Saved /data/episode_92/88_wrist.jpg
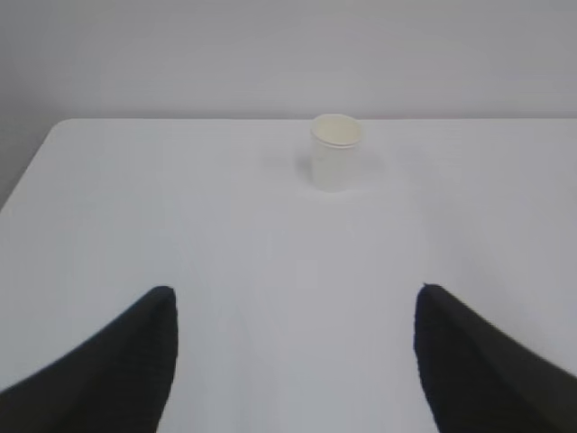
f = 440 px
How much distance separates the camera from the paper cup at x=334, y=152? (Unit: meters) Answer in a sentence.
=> I'd say 0.562 m.
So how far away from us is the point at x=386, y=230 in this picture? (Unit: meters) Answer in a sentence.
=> It's roughly 0.558 m from the lens.
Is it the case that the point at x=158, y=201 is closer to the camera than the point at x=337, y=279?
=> no
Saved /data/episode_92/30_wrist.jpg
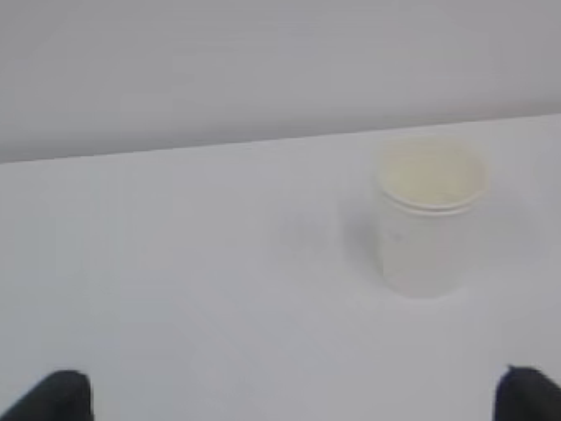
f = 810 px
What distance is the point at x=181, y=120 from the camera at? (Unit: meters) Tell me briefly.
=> Looks like 0.675 m.
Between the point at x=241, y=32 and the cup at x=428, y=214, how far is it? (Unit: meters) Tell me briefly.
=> approx 0.235 m
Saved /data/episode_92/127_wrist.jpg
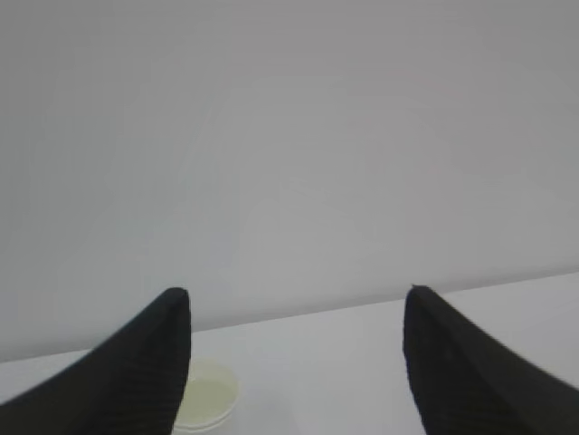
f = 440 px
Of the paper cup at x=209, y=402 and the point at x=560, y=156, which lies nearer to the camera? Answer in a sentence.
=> The paper cup at x=209, y=402 is nearer the lens.
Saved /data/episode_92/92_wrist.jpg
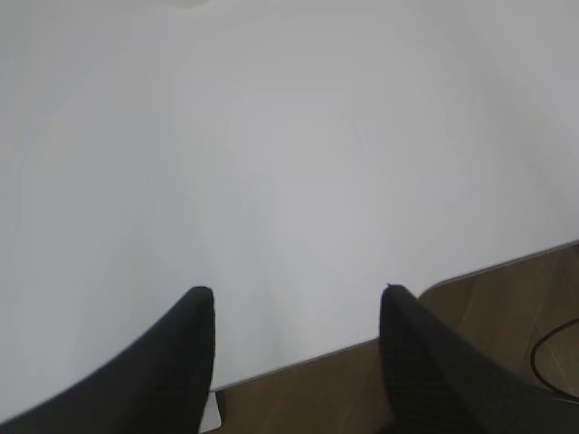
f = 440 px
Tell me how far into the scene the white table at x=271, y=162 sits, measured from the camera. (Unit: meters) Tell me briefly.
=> 0.381 m or so.
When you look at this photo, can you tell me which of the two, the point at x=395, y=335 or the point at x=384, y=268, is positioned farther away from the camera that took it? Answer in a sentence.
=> The point at x=384, y=268 sits farther back.
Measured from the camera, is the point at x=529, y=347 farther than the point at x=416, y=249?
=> yes
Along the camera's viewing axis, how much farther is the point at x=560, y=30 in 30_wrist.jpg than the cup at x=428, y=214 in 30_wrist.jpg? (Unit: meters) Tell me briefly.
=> By about 0.178 m.
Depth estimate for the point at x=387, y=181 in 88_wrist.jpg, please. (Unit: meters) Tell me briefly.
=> Roughly 0.632 m.
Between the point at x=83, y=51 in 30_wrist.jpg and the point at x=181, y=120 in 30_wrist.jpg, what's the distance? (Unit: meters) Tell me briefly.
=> 0.099 m
